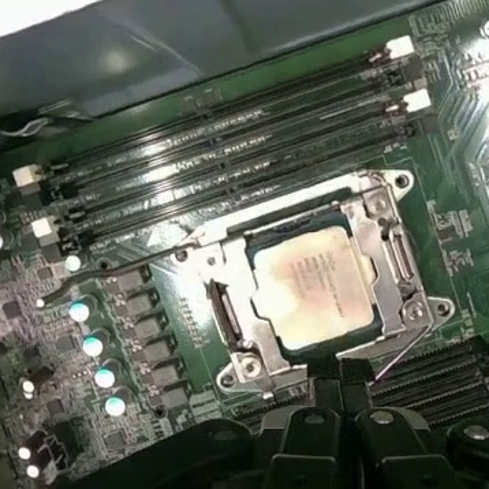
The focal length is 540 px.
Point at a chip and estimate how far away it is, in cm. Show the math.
Position in the image: (314, 276)
Endpoints: (256, 307), (370, 269)
Size in the image = √((370 − 256)² + (307 − 269)²) = 120 px
Actual size ≈ 4.8 cm
Distance = focal length × actual size ÷ size in the image = 540 × 4.8 ÷ 120 = 21.6 cm
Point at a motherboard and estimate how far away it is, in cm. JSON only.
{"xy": [414, 193], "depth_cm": 22.2}
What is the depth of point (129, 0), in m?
0.106
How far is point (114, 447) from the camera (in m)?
0.230
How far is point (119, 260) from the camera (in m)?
0.224
